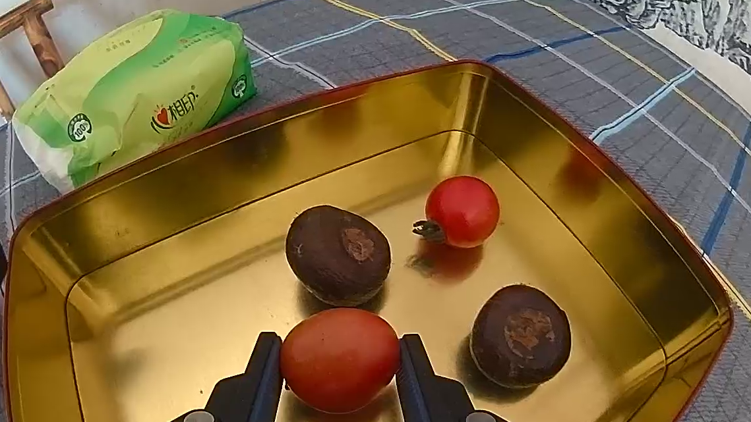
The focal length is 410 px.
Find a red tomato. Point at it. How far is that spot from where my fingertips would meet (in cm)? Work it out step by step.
Where the fingertips would meet: at (340, 350), depth: about 12.9 cm
Red tomato: at (341, 355), depth: about 10.4 cm
Ahead = object depth - fingertip depth = 10.4 - 12.9 = -2.5 cm
Right of the fingertips: about 0.0 cm
Down from the fingertips: about -0.6 cm
Straight-line distance = sqrt(ahead^2 + right^2 + down^2) = sqrt((-2.5)^2 + 0.0^2 + (-0.6)^2) = 2.6 cm
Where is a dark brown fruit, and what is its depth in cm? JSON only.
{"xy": [520, 334], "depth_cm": 12.6}
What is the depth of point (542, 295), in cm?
13.4
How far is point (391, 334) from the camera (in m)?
0.113
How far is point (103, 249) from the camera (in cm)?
16.6
